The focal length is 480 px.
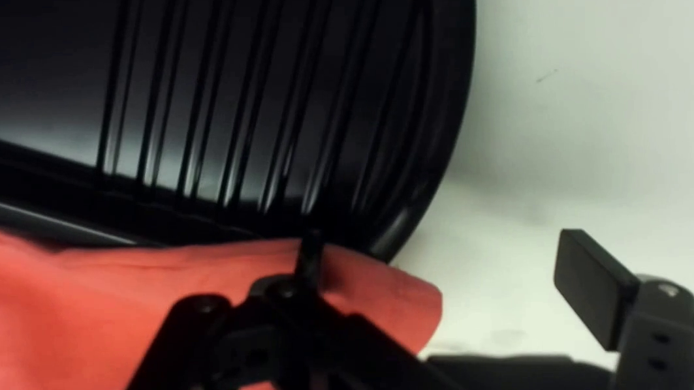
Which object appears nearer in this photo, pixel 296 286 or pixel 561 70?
pixel 296 286

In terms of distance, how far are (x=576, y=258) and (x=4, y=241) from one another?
216mm

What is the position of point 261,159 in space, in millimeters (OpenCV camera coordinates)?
(-34, -14, 192)

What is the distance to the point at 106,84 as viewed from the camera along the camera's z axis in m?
0.19

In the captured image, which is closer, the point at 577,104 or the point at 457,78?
the point at 457,78

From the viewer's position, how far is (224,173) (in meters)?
0.20

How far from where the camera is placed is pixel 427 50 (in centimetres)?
16.3

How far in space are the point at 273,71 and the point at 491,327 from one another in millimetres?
139

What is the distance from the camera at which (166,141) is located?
194mm

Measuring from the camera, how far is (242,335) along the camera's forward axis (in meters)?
0.11

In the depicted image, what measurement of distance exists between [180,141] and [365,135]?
0.07m

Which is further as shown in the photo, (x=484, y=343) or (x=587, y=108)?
(x=484, y=343)

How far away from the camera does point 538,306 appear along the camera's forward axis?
20.1 cm

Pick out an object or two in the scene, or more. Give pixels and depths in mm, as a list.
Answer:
- shirt (44, 319): 206 mm
- tray (253, 84): 186 mm

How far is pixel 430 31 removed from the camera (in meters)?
0.16

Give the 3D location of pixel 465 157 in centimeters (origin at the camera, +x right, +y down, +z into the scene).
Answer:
(4.7, -1.5, 18.9)

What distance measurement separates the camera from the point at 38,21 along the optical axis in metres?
0.19

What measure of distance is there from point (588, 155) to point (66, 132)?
0.682 ft
